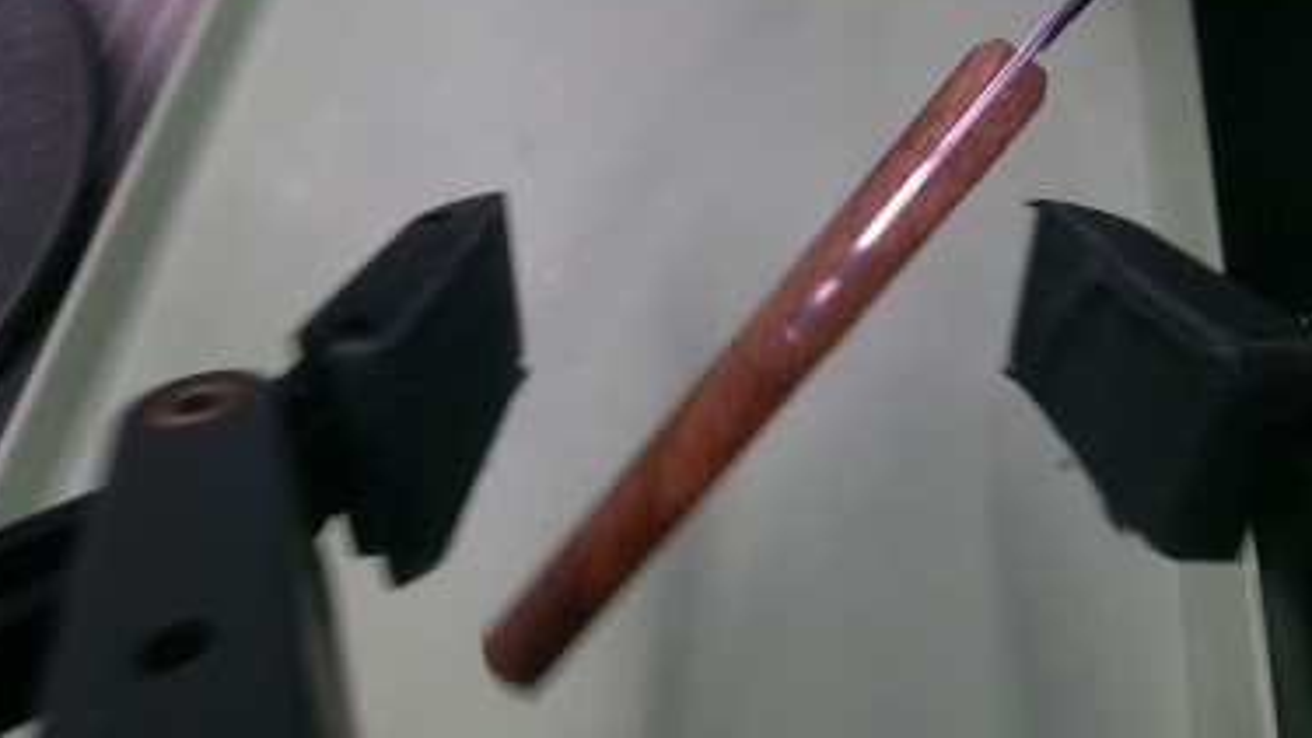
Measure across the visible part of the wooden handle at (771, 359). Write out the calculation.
Physical span ≈ 10.1 cm
Edges: (507, 679), (1025, 54)
Apparent span = √((1025 - 507)² + (679 - 54)²) = 812 px
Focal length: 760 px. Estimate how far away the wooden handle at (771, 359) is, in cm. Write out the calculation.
Depth = focal length · physical span / apparent span = 760 · 10.1 / 812 = 9.5 cm
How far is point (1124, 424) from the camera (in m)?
0.086
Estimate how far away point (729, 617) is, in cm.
16.4
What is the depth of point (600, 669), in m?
0.159
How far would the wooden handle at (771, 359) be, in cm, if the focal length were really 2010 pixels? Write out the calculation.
Depth = focal length · physical span / apparent span = 2010 · 10.1 / 812 = 25.0 cm
